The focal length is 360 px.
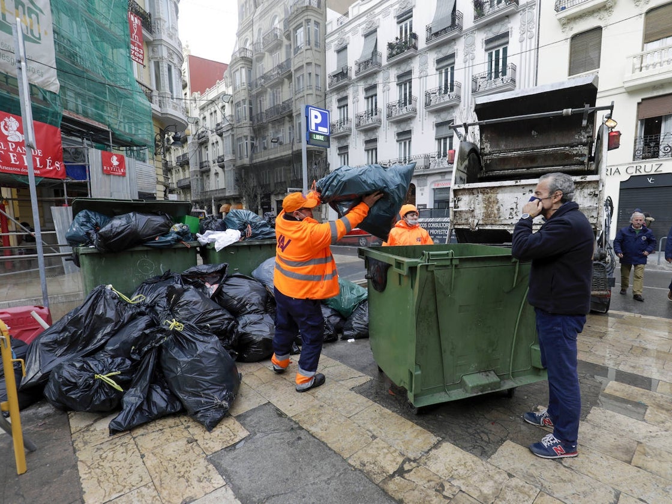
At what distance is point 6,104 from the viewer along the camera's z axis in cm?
663

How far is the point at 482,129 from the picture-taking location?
18.5ft

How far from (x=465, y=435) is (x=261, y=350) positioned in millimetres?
1908

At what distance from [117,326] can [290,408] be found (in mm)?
1573

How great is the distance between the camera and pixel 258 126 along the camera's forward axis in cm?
3038

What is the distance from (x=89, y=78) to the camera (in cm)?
861

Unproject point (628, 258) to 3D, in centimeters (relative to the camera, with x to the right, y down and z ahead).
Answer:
(475, 11, 576)

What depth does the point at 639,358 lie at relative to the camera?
135 inches

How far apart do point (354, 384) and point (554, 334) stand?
5.08 ft

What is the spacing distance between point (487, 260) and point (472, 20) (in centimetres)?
1996

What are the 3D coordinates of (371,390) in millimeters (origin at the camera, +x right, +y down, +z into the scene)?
(282, 1095, 2799)

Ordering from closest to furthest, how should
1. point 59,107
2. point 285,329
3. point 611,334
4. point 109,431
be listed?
point 109,431 < point 285,329 < point 611,334 < point 59,107

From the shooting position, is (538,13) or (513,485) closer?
(513,485)

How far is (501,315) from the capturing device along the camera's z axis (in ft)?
7.73

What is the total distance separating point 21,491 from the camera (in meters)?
1.80

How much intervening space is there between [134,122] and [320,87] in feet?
56.4

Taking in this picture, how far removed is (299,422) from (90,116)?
10.1 meters

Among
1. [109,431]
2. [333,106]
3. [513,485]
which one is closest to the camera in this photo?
[513,485]

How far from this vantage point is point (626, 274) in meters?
6.11

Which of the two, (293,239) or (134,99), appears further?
(134,99)

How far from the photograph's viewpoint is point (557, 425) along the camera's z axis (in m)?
2.02

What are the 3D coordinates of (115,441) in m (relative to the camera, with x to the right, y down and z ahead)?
(-1.36, 1.17, 2.19)

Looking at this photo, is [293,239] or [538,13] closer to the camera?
[293,239]
